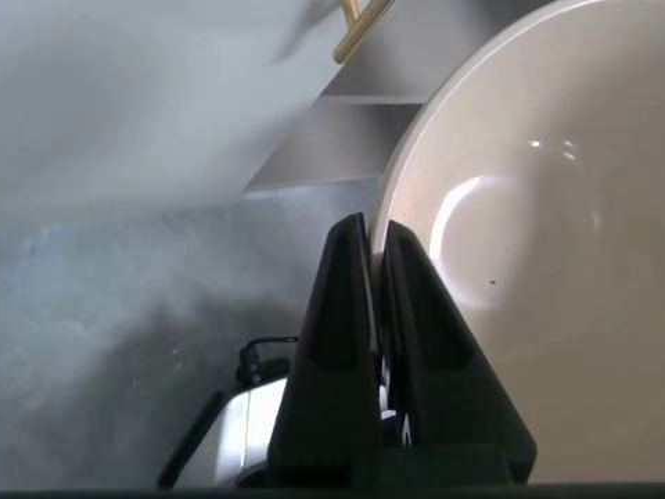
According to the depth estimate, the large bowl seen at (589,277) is 16.8 centimetres from the camera.
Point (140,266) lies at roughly 72.9 centimetres from the camera.
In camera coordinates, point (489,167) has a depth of 16.1 centimetres.
